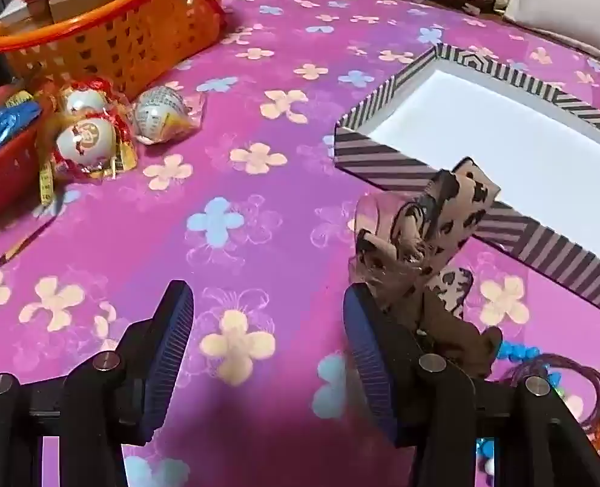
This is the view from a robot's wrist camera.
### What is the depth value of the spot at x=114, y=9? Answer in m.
0.25 metres

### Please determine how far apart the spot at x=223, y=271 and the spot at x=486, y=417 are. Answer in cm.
18 centimetres

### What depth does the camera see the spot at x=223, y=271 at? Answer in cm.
22 centimetres

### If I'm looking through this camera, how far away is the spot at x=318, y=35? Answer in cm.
46 centimetres

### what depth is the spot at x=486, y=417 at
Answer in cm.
7 centimetres

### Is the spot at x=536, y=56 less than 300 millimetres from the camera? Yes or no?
No

